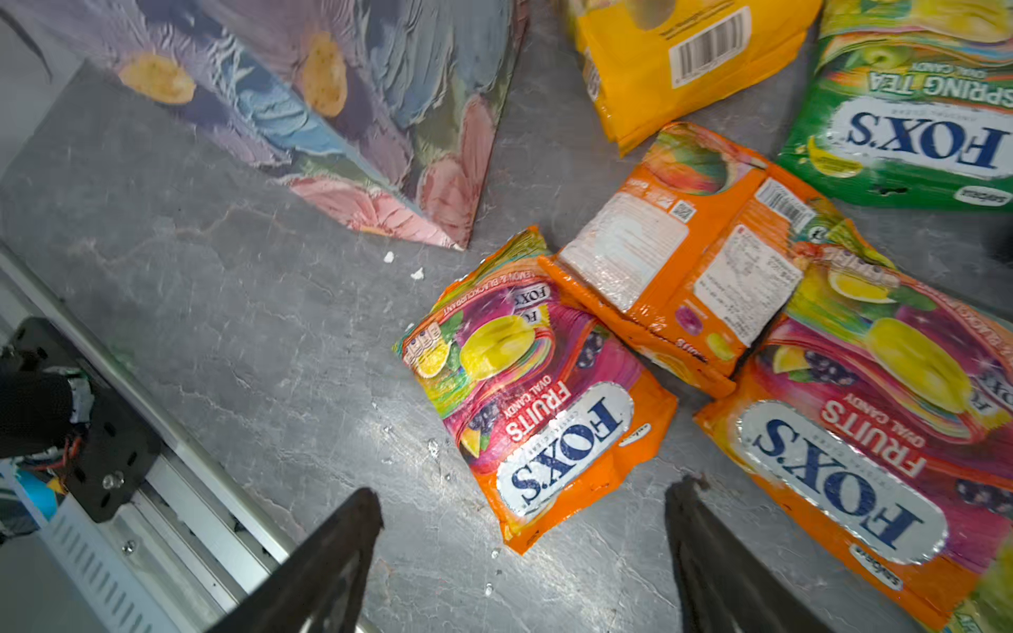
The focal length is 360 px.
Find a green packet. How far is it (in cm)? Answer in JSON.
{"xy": [902, 130], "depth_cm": 21.3}
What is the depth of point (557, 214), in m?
0.271
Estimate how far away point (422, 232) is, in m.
0.257
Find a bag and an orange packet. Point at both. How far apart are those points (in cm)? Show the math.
Bag: at (554, 410), depth ≈ 21.4 cm
Orange packet: at (684, 265), depth ≈ 22.1 cm
Gap across the image ≈ 11.5 cm
Depth gap = 22.1 - 21.4 = 0.7 cm
Straight-line distance = sqrt(gap across the image^2 + depth gap^2) = sqrt(11.5^2 + 0.7^2) = 11.5 cm
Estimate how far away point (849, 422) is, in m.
0.184
